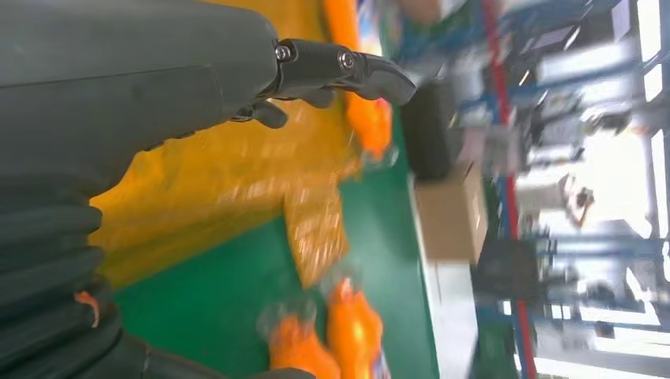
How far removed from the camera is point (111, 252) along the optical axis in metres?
0.24

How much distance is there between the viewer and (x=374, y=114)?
1.713 ft

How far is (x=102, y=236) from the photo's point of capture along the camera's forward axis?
23.4 centimetres
